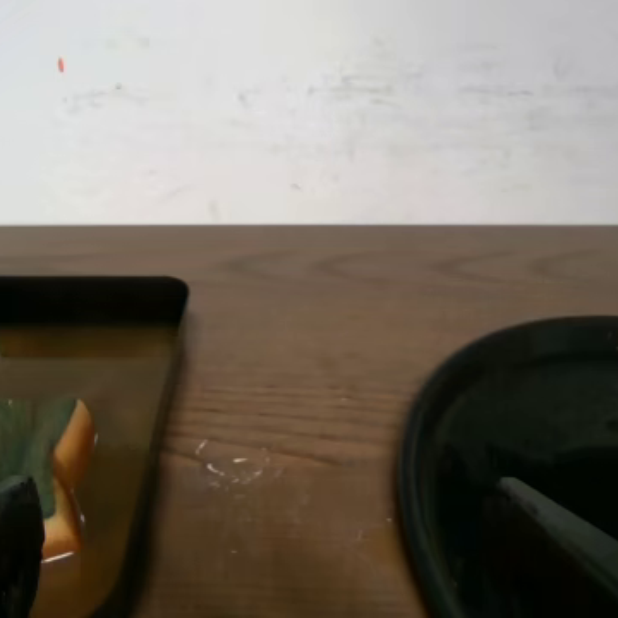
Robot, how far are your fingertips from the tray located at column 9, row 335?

approximately 0.385 m

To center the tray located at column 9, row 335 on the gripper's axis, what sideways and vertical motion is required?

left 0.196 m and down 0.133 m

